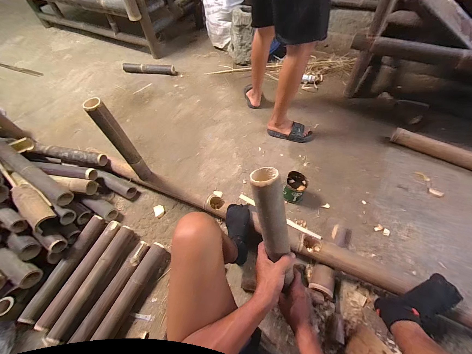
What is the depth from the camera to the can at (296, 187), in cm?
100.8
